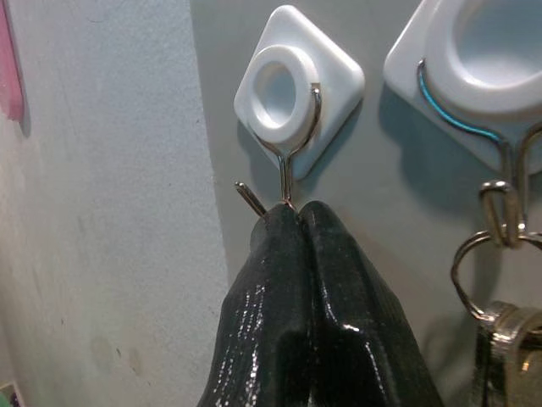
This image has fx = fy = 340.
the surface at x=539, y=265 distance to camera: 69 mm
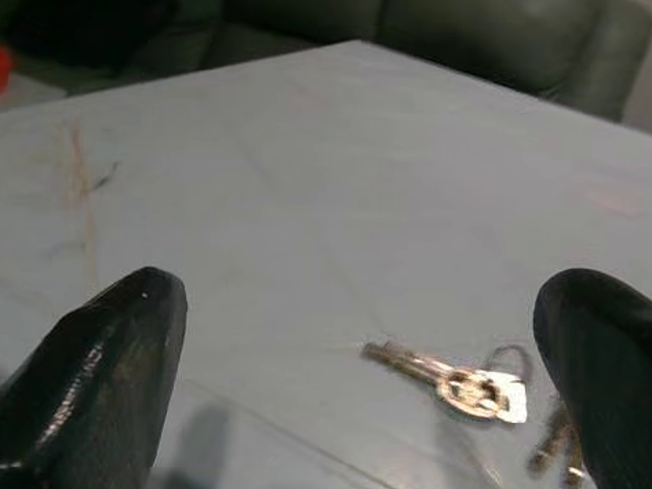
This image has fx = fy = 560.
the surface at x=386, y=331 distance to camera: 233 mm
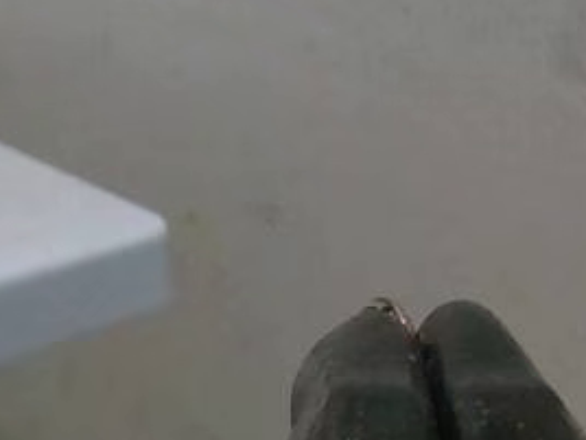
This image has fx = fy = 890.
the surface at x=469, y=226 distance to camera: 492 mm
